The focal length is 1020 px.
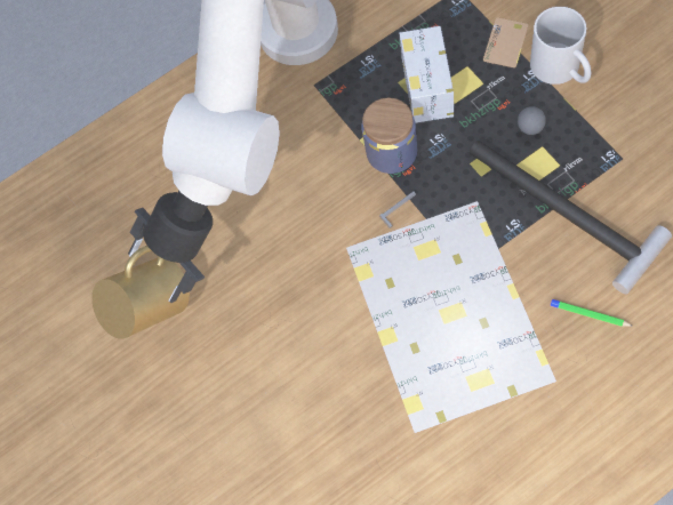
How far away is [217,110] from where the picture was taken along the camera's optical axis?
1220mm

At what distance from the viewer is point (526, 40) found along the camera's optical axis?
1627mm

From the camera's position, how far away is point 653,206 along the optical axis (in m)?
1.495

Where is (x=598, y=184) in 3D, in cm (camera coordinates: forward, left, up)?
(151.8, -39.3, 10.2)

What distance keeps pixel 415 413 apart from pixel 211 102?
0.519 metres

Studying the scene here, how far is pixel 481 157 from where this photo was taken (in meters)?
1.534

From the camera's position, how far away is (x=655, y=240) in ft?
4.745

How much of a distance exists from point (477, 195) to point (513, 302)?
0.582 ft

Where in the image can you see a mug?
[559, 34]

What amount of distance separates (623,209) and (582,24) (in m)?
0.287

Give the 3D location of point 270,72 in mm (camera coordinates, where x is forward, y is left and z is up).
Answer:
(1657, 108, 294)

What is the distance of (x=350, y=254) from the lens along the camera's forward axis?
1519mm

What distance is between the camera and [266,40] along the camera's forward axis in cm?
164.0

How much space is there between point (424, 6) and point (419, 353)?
596mm

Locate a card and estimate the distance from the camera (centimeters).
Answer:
(505,42), 162.8 centimeters

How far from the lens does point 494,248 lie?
4.912 feet

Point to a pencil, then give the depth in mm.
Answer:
(590, 313), 1434 mm
